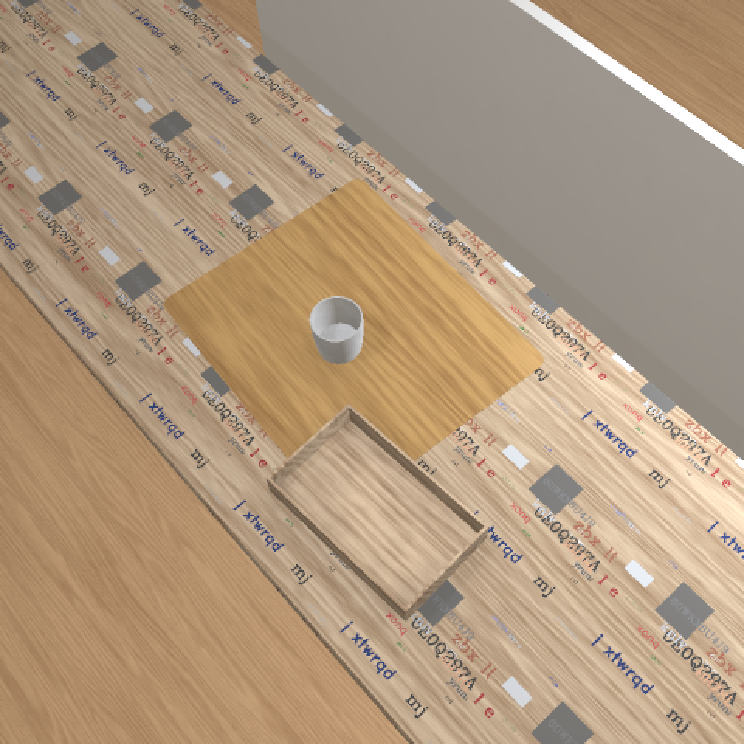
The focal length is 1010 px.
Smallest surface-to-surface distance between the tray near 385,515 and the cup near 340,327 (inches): 3.0 inches
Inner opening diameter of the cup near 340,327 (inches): 2.5 inches
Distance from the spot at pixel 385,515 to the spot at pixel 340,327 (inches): 10.4 inches
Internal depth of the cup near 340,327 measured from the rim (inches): 2.2 inches
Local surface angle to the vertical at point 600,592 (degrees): 90 degrees
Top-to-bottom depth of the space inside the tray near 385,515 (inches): 1.5 inches
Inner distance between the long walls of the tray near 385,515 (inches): 5.1 inches
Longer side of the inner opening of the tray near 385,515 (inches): 8.6 inches
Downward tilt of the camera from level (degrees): 61 degrees
